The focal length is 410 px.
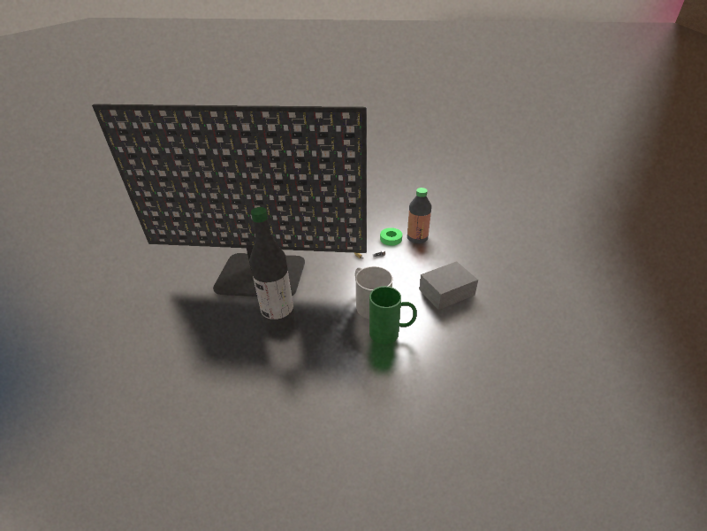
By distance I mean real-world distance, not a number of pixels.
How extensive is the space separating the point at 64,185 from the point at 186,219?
89.8cm

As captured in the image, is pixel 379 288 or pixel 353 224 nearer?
pixel 379 288

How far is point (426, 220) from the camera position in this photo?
1.17 meters

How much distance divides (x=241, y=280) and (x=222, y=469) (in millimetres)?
496

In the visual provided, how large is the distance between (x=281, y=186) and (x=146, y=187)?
329 millimetres

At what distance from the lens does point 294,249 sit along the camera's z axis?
103.5 cm

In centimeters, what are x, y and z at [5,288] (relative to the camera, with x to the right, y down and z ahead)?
(-93.0, 6.3, 108.5)

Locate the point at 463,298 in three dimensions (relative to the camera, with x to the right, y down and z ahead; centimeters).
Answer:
(27.4, 8.3, 101.3)

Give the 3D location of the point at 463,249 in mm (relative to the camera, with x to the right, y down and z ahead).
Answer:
(321, -48, 1184)

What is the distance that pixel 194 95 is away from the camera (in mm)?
2461

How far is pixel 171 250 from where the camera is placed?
1.21 metres

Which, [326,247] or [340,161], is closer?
[340,161]

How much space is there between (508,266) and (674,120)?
157.4cm

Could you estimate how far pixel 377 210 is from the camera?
1365 mm

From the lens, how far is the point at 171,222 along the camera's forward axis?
1.02 metres

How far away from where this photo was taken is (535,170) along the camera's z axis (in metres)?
1.57

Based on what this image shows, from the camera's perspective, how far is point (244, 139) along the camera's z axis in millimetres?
864

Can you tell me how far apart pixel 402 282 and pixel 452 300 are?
5.62 inches

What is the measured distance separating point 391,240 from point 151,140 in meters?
0.66

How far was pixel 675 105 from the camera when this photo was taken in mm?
2133
